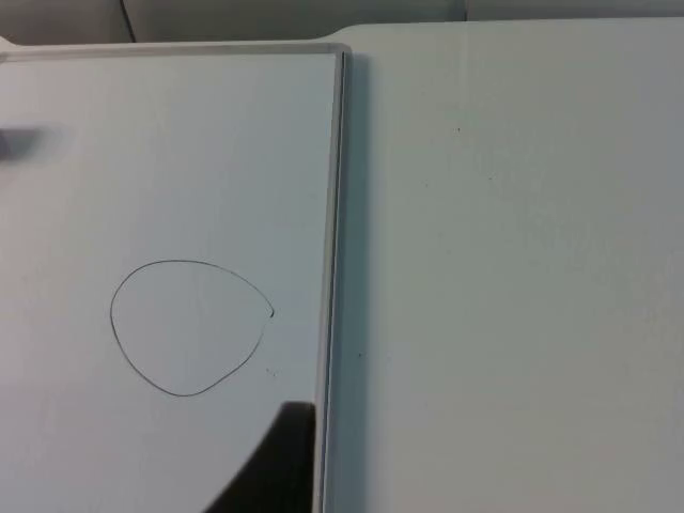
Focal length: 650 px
Distance (the point at x=682, y=267, the point at x=27, y=190) (millimeters): 530
3D dist the point at x=589, y=277 to the point at x=539, y=189 (millimeters): 97
range the point at x=271, y=155 to the point at x=73, y=361 (millimeters): 245
the point at x=539, y=189 camera depth (millimeters): 538
the point at x=397, y=407 compared to the point at x=271, y=155, nearer: point at x=397, y=407
greater camera distance (the point at x=73, y=361, the point at x=27, y=190): point at x=27, y=190
depth at the point at x=682, y=267 (millimeters): 476
the point at x=589, y=277 depth estimate (millimeters): 475
